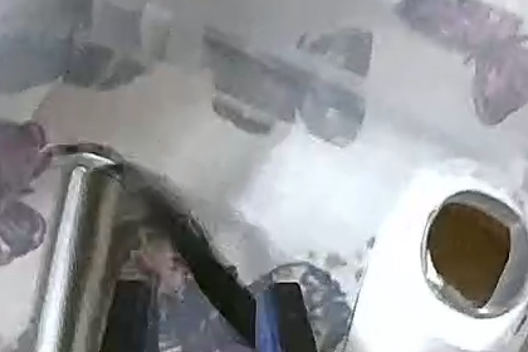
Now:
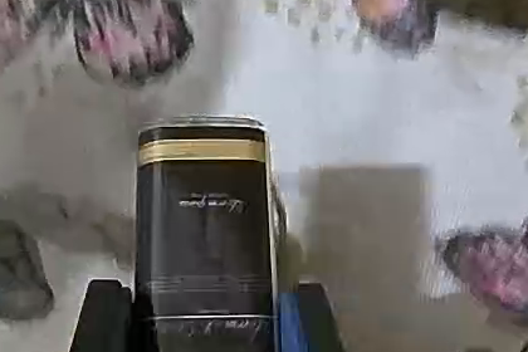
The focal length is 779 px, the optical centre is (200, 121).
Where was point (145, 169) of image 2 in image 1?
out of view
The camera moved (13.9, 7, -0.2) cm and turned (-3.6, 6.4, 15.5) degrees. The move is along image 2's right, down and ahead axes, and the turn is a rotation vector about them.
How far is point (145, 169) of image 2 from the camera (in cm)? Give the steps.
Same point in image 1: out of view, so can't triangulate
Depth ~ 12.8 cm
